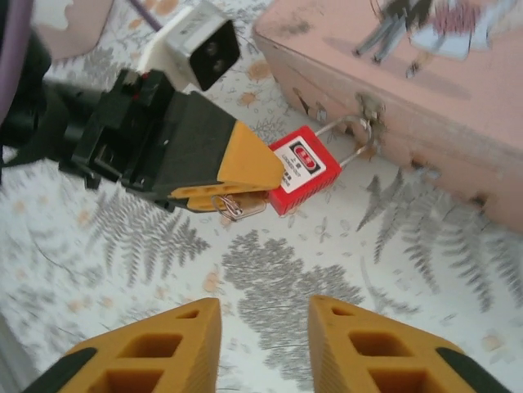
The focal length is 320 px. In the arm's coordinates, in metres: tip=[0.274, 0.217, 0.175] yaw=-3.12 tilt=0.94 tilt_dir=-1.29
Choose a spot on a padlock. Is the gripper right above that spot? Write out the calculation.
Padlock: pixel (313, 169)
Where the gripper would land: (339, 332)
Gap right in the image ~ 0.005 m (as if seen from straight overhead; perspective puts the point's pixel left of the landing spot)
Gap up in the image ~ 0.088 m
Image right, in the arm's axes = (cos(yaw), sin(yaw)) = (cos(-3.12), sin(-3.12)) = (-1.000, -0.022)
Image up, in the arm's axes = (-sin(yaw), cos(yaw)) = (0.022, -1.000)
Move = gap right * image right + gap up * image up = 0.005 * (-1.000, -0.022) + 0.088 * (0.022, -1.000) = (-0.003, -0.088) m
Target = tip + move = (0.274, 0.217) + (-0.003, -0.088) = (0.271, 0.129) m
Length of the move = sqrt((-0.003)**2 + (-0.088)**2) = 0.088 m
Lined up (within 0.02 m)? 0.088 >= 0.02, so no
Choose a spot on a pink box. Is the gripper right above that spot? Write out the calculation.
Pink box: pixel (442, 69)
Where the gripper would land: (339, 332)
Gap right in the image ~ 0.087 m
Gap up in the image ~ 0.137 m
Image right, in the arm's axes = (cos(yaw), sin(yaw)) = (cos(-3.12), sin(-3.12)) = (-1.000, -0.022)
Image up, in the arm's axes = (-sin(yaw), cos(yaw)) = (0.022, -1.000)
Move = gap right * image right + gap up * image up = 0.087 * (-1.000, -0.022) + 0.137 * (0.022, -1.000) = (-0.084, -0.139) m
Target = tip + move = (0.274, 0.217) + (-0.084, -0.139) = (0.190, 0.078) m
Length of the move = sqrt((-0.084)**2 + (-0.139)**2) = 0.162 m
Lined up (within 0.02 m)? 0.162 >= 0.02, so no
